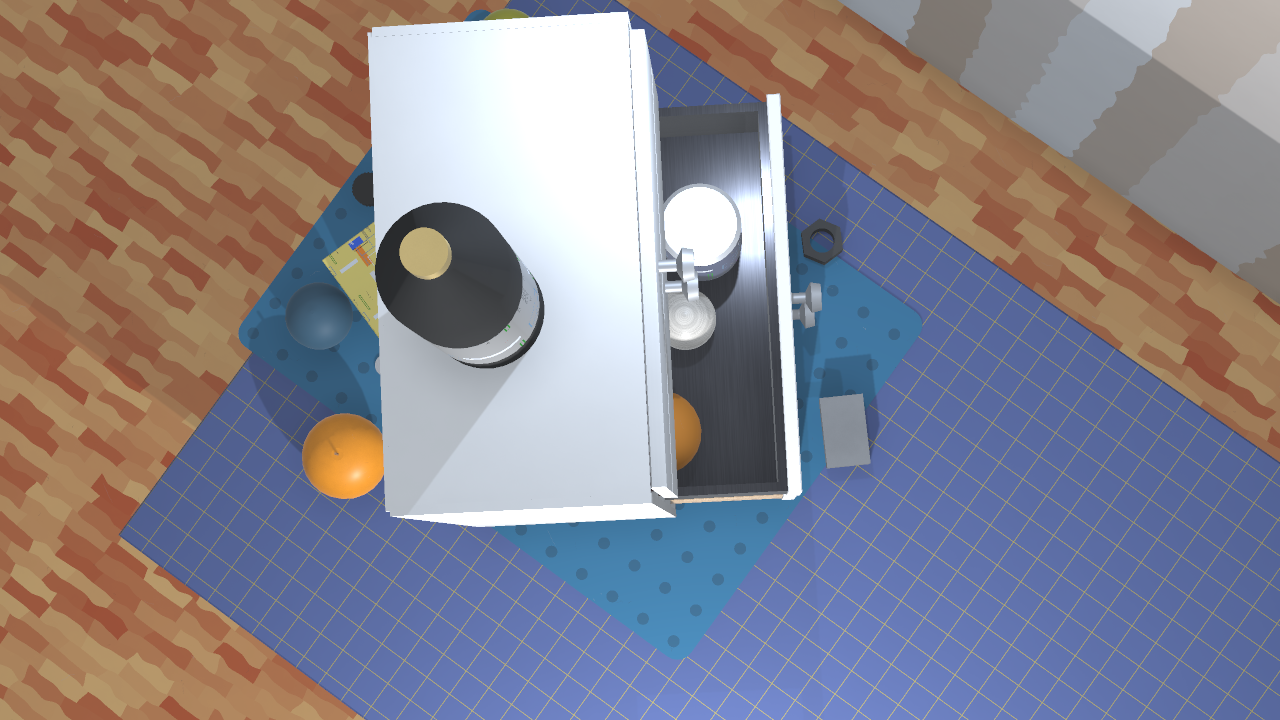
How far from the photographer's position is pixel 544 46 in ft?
5.35

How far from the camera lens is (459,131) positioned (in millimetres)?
1627

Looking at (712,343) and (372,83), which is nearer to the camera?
(372,83)

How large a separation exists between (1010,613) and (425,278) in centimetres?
96.7

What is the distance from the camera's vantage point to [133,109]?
2.98 metres

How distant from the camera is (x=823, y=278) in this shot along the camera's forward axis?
2.13 meters

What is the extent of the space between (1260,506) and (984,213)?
895 millimetres

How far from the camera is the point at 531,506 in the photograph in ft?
5.24

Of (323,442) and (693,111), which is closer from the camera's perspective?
(693,111)

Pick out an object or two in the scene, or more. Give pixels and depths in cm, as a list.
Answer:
- block (844,431): 208.6 cm
- ball (319,316): 208.4 cm

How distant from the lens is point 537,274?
1614 mm

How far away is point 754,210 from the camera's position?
6.551 ft

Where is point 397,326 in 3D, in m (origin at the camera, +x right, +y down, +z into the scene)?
(-0.184, -0.025, 1.616)

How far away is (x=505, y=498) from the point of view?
1599 mm

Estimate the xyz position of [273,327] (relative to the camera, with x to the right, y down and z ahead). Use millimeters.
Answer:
(-370, -33, 2152)

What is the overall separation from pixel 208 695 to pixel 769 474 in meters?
1.21

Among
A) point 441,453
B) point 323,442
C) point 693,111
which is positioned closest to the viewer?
point 441,453

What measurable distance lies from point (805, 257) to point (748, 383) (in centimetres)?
20.4
